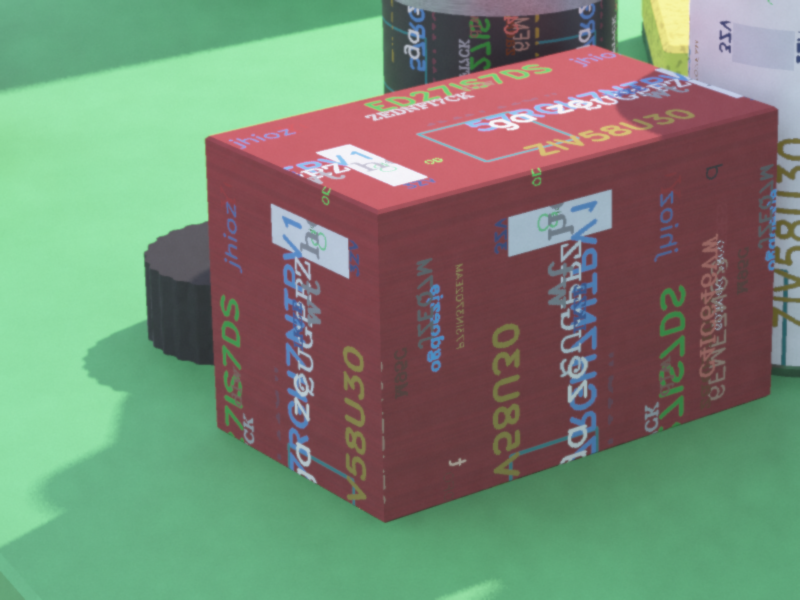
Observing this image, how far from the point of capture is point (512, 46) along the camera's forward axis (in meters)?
0.816

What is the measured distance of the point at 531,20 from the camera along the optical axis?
81.5 centimetres

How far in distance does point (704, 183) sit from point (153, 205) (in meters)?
0.241

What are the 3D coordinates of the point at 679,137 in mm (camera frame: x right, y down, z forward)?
(69, -40, 744)

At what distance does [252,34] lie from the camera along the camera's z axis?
1.118 metres

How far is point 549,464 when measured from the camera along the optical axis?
29.49 inches

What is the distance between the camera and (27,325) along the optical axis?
84.7 cm

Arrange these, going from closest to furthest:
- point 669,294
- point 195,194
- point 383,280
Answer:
point 383,280 < point 669,294 < point 195,194

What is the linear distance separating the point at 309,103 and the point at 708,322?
0.299 metres

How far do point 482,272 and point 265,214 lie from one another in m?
0.056

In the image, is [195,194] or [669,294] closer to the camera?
[669,294]

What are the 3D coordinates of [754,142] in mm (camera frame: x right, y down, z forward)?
(89, -40, 760)

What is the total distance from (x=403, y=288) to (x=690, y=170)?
8.9cm

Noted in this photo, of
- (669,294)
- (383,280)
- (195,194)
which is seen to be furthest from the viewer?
(195,194)

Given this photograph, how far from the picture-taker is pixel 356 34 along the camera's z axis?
1.115 m

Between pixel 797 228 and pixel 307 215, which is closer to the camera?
pixel 307 215

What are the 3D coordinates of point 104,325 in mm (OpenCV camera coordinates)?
(-83, 7, 846)

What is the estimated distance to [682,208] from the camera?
2.466 feet

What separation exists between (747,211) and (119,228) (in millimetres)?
233

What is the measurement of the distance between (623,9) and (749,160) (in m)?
0.387

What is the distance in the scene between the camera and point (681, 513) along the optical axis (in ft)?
2.378

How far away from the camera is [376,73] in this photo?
3.505ft
